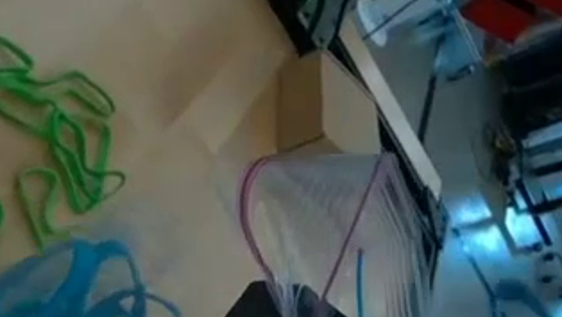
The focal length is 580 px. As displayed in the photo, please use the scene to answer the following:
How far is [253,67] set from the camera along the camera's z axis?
0.563 metres

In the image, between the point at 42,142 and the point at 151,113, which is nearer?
the point at 42,142

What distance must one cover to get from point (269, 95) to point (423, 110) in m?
2.971

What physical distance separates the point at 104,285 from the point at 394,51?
317.6 centimetres

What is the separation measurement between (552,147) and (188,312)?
4.285 metres

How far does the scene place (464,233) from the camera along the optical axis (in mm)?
3340

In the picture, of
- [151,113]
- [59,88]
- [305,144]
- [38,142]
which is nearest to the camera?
[38,142]

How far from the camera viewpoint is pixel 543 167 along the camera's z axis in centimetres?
426.3

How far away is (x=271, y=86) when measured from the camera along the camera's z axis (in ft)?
1.903

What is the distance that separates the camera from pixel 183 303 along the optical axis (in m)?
0.382

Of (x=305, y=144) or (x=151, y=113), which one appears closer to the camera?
(x=151, y=113)

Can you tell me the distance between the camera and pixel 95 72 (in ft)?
1.272

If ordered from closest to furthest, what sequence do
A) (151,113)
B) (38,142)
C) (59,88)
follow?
(38,142), (59,88), (151,113)

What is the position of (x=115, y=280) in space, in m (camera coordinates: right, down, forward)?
(-0.101, 0.074, 0.342)

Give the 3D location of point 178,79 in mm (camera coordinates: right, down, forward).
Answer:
(-83, -62, 460)

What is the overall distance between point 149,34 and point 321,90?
6.73 inches

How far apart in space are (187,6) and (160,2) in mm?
36

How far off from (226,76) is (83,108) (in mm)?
176

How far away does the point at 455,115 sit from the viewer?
3.822m

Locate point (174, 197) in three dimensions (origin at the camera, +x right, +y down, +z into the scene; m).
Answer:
(-0.077, 0.028, 0.410)

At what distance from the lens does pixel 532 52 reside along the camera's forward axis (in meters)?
4.223

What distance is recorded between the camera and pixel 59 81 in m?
0.359

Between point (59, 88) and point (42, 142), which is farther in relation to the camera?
point (59, 88)
